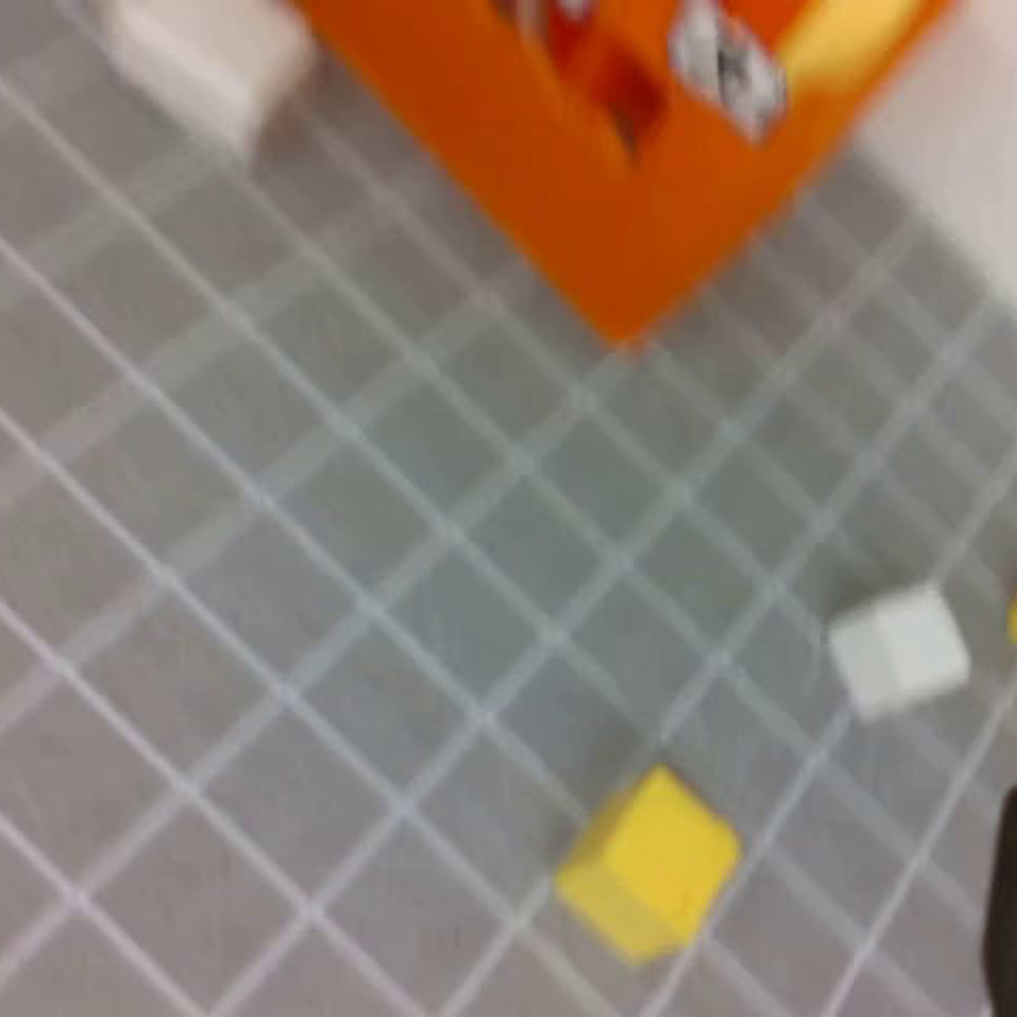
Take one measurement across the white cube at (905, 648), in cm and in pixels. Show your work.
Physical size ≈ 4.5 cm
Opposite edges: (840, 676), (957, 626)
Size in pixels = √((957 - 840)² + (676 - 626)²) = 127 px
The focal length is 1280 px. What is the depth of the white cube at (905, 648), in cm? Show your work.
Distance from the camera = focal length · physical size / size in pixels = 1280 · 4.5 / 127 = 45.4 cm
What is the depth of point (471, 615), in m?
0.41
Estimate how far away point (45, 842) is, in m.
0.34
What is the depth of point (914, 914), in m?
0.44
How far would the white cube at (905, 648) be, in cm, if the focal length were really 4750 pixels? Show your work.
Distance from the camera = focal length · physical size / size in pixels = 4750 · 4.5 / 127 = 168.3 cm
